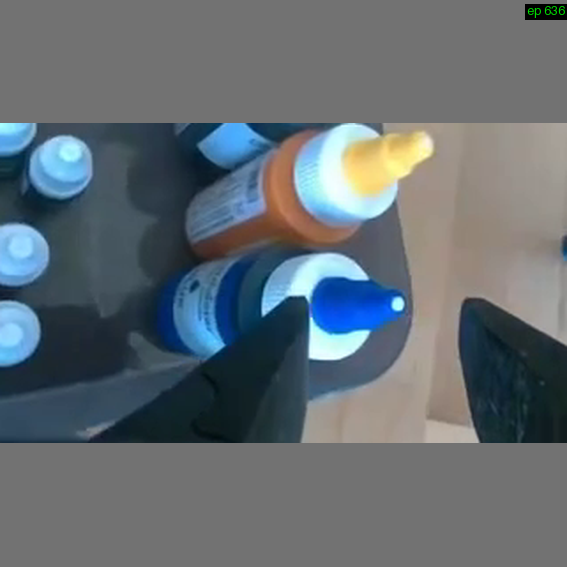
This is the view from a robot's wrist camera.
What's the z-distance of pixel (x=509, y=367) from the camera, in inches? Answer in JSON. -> {"answer_in": 3.4}
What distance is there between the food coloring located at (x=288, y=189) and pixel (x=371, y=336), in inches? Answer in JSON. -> {"answer_in": 2.0}
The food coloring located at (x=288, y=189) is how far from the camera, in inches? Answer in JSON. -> {"answer_in": 6.4}
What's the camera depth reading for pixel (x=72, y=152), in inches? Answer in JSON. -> {"answer_in": 6.9}
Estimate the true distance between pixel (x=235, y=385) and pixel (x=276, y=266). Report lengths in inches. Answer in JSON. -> {"answer_in": 3.5}
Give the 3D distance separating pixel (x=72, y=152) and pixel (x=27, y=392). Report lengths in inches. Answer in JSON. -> {"answer_in": 3.2}
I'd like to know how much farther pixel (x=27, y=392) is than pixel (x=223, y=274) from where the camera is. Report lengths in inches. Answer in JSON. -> {"answer_in": 1.1}
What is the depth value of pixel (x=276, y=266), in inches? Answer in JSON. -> {"answer_in": 6.3}
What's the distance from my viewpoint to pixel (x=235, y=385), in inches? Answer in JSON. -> {"answer_in": 2.8}
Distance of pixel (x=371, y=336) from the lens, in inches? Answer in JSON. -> {"answer_in": 6.8}
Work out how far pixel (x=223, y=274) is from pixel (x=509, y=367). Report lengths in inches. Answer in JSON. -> {"answer_in": 4.1}
